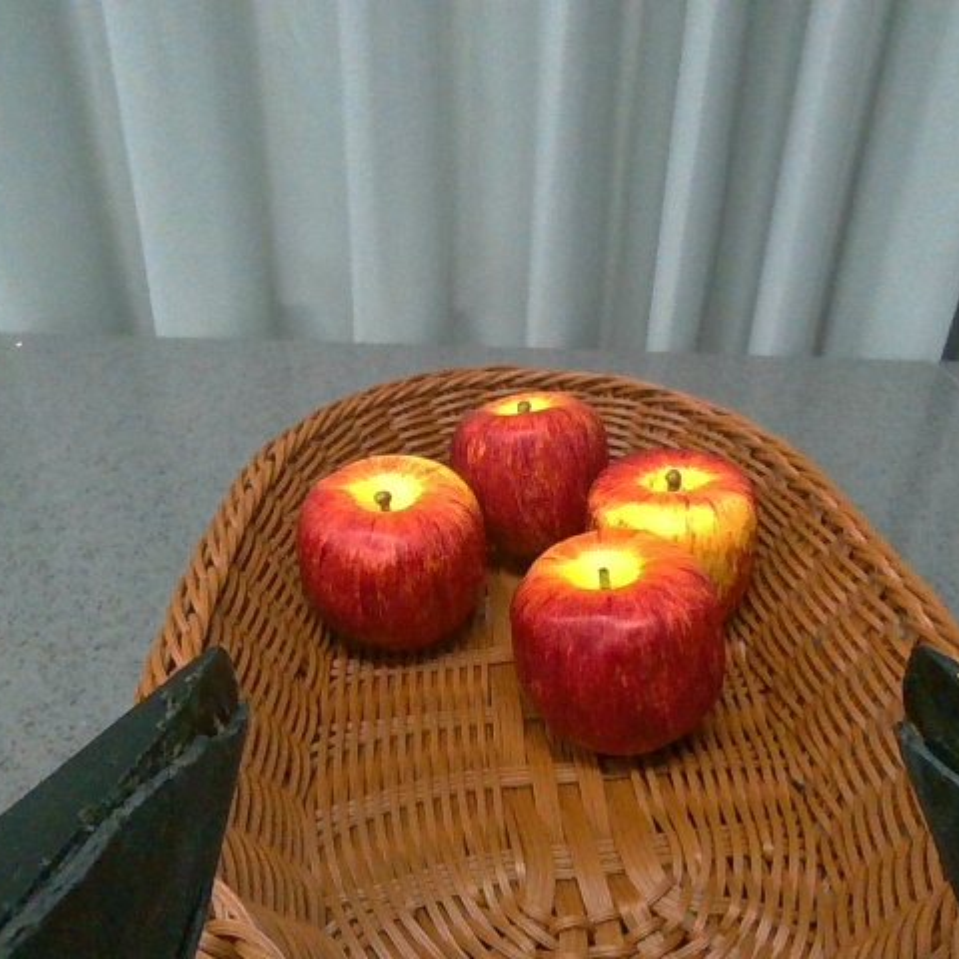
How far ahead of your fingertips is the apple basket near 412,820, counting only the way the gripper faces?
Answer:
That'd be 8.5 cm.
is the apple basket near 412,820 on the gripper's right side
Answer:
No.
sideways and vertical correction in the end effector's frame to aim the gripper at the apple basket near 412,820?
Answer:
Go 3.1 cm to the left and 14.2 cm down.
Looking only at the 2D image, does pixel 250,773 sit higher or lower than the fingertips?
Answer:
In the 2D image, pixel 250,773 appears lower than the fingertips.
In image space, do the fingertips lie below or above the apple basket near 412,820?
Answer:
The fingertips appear above the apple basket near 412,820 in the photo.
